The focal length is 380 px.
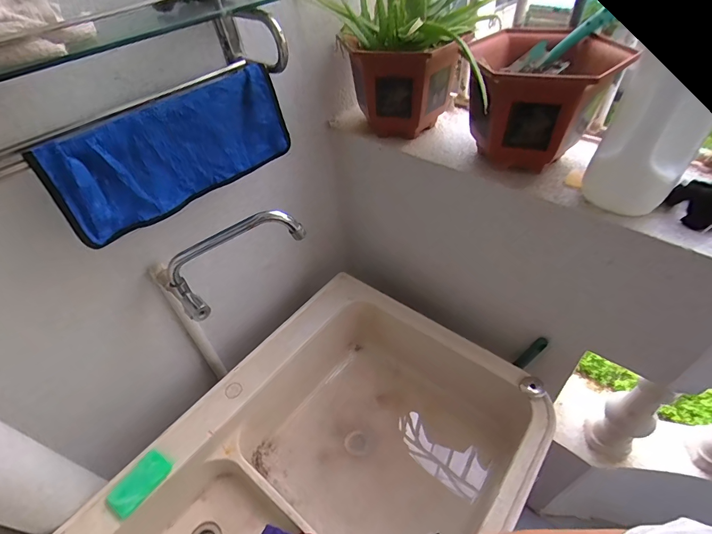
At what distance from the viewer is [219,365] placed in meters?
0.944

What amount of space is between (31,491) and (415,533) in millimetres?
693

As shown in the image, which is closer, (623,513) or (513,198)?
(513,198)

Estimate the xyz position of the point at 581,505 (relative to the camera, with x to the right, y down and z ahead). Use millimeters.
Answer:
(744, 786, 1245)

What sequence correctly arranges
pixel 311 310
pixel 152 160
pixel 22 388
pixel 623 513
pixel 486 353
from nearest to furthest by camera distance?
pixel 152 160 < pixel 22 388 < pixel 486 353 < pixel 311 310 < pixel 623 513

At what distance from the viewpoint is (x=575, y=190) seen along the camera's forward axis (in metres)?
0.633

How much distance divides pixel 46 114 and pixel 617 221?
0.835m

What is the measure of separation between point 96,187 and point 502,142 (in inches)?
23.84

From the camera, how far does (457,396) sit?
2.950ft

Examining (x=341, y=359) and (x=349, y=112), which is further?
(x=341, y=359)

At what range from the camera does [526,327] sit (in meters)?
0.859

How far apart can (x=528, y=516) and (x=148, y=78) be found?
5.291 ft

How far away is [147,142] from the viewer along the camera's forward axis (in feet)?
1.679

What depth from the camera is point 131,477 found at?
688 mm

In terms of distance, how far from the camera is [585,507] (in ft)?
4.092

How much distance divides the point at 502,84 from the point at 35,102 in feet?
2.041

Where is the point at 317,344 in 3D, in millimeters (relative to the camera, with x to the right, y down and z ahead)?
(-96, 194, 940)

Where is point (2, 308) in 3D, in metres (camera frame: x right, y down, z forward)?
(-0.518, 0.060, 0.553)

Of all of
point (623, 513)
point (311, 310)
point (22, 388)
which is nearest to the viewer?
point (22, 388)

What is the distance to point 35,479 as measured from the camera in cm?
58.4

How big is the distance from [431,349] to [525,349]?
8.84 inches

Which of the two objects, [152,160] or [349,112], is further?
[349,112]

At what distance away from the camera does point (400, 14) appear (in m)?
0.641
